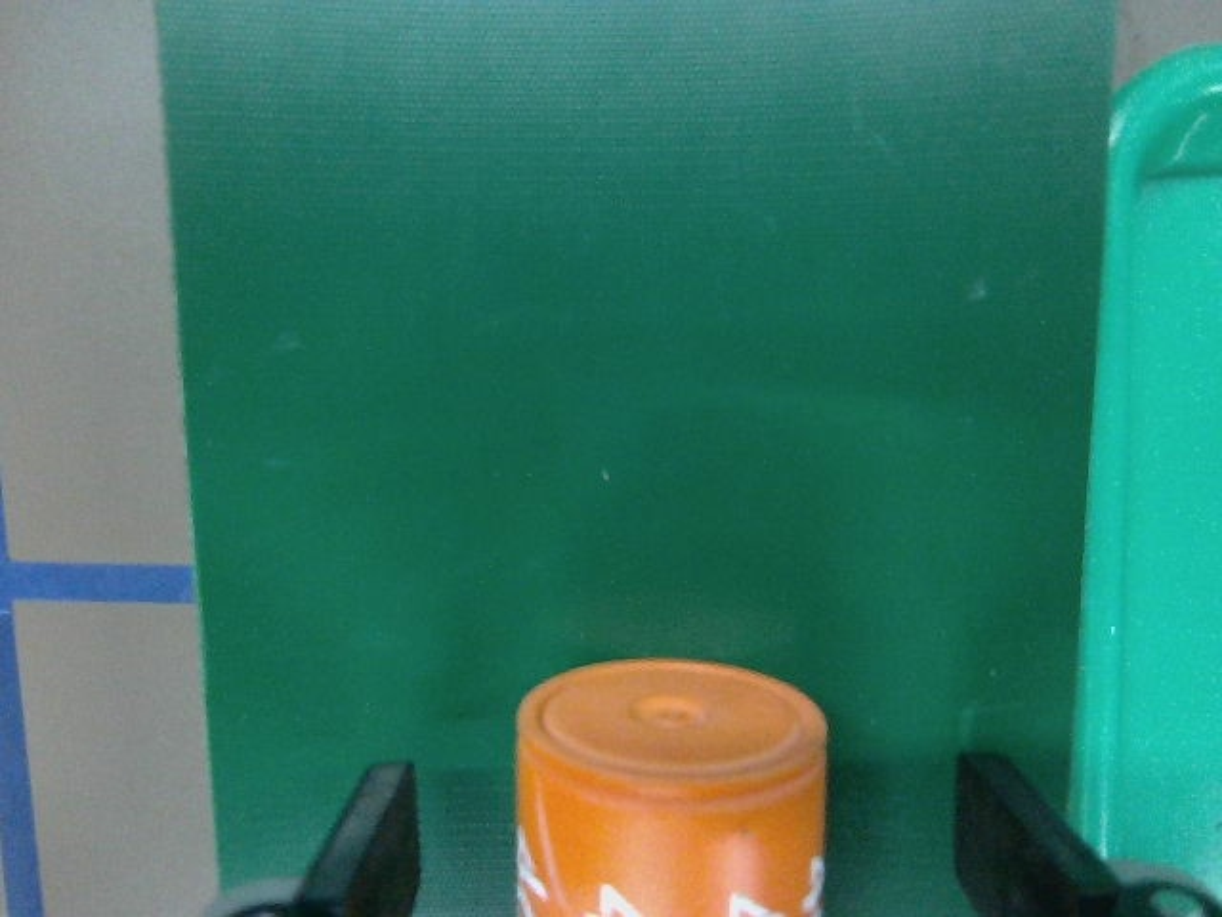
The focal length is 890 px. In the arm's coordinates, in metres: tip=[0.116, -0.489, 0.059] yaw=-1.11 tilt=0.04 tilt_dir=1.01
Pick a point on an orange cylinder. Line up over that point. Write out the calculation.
Orange cylinder: at (673, 778)
Going straight down, the gripper lands at: (680, 778)
Error right in the image ≈ -0.003 m
Error up in the image ≈ 0.017 m
Image right, in the arm's axes = (cos(yaw), sin(yaw)) = (cos(-1.11), sin(-1.11)) = (0.445, -0.896)
Image up, in the arm's axes = (-sin(yaw), cos(yaw)) = (0.896, 0.445)
Move = error right × image right + error up × image up = -0.003 × (0.445, -0.896) + 0.017 × (0.896, 0.445) = (0.014, 0.010) m
Goal = tip + move = (0.116, -0.489) + (0.014, 0.010) = (0.130, -0.479) m
Distance to move = √(0.014² + 0.010²) = 0.017 m
Lined up to begin with (within 0.02 m)? 0.017 < 0.02, so yes
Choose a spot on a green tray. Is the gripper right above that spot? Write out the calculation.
Green tray: at (1148, 746)
Going straight down, the gripper lands at: (680, 778)
Error right in the image ≈ 0.121 m
Error up in the image ≈ -0.022 m (as if seen from straight overhead; perspective puts the point's pixel above the landing spot)
Image right, in the arm's axes = (cos(yaw), sin(yaw)) = (cos(-1.11), sin(-1.11)) = (0.445, -0.896)
Image up, in the arm's axes = (-sin(yaw), cos(yaw)) = (0.896, 0.445)
Move = error right × image right + error up × image up = 0.121 × (0.445, -0.896) + (-0.022) × (0.896, 0.445) = (0.034, -0.118) m
Goal = tip + move = (0.116, -0.489) + (0.034, -0.118) = (0.150, -0.607) m
Distance to move = √(0.034² + (-0.118)²) = 0.123 m
Lined up (within 0.02 m)? 0.123 ≥ 0.02, so no
